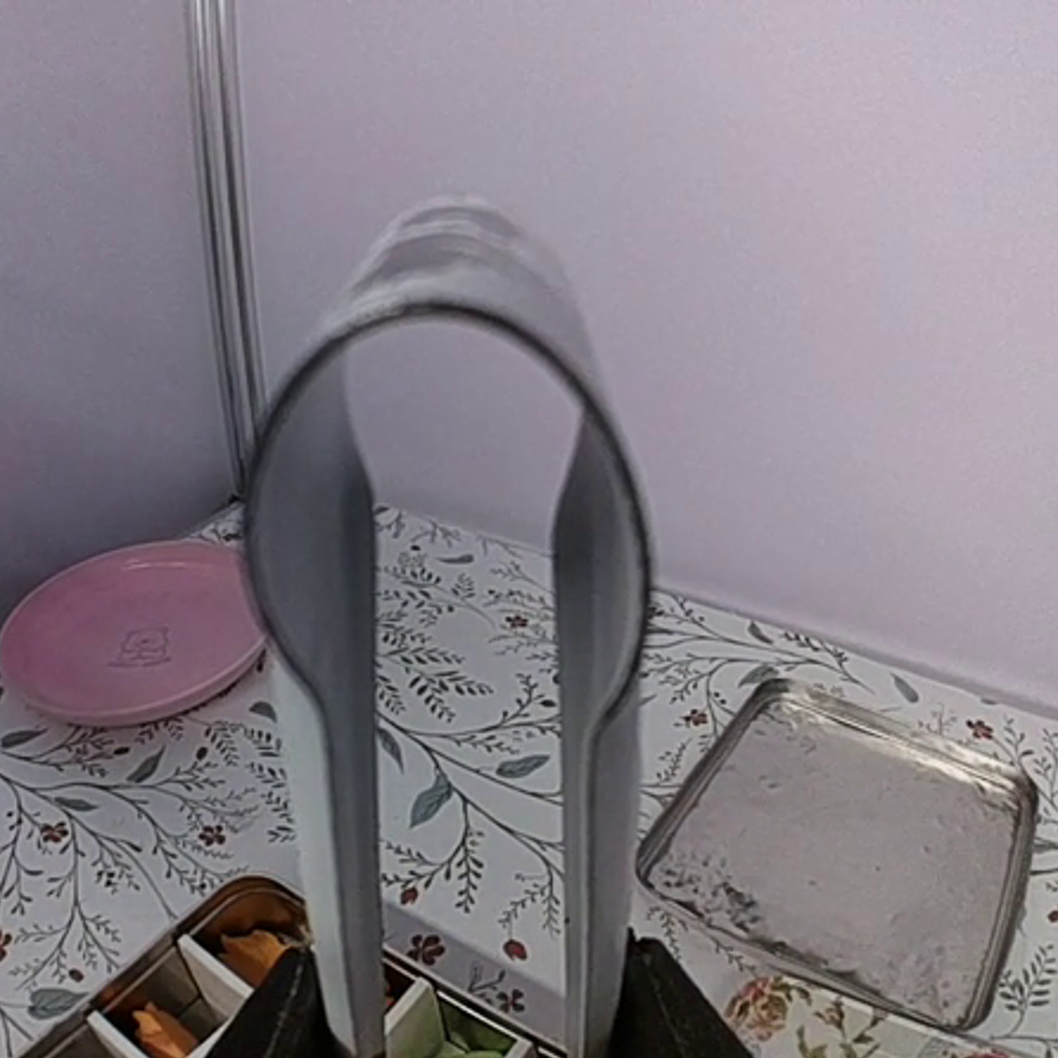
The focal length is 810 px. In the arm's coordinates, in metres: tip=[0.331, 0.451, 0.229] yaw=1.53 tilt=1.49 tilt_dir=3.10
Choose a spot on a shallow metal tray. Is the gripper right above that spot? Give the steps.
Shallow metal tray: pixel (850, 843)
Spot straight below the gripper: below the picture
Gap right in the picture ≈ 0.186 m
Gap up in the picture ≈ 0.186 m
Picture right, in the arm's axes = (cos(yaw), sin(yaw)) = (cos(1.53), sin(1.53)) = (0.041, 0.999)
Picture up, in the arm's axes = (-sin(yaw), cos(yaw)) = (-0.999, 0.041)
Move = gap right × picture right + gap up × picture up = 0.186 × (0.041, 0.999) + 0.186 × (-0.999, 0.041) = (-0.178, 0.193) m
Target = tip + move = (0.331, 0.451) + (-0.178, 0.193) = (0.153, 0.644) m
Length of the move = √((-0.178)² + 0.193²) = 0.263 m
Lined up (within 0.02 m)? 0.263 ≥ 0.02, so no
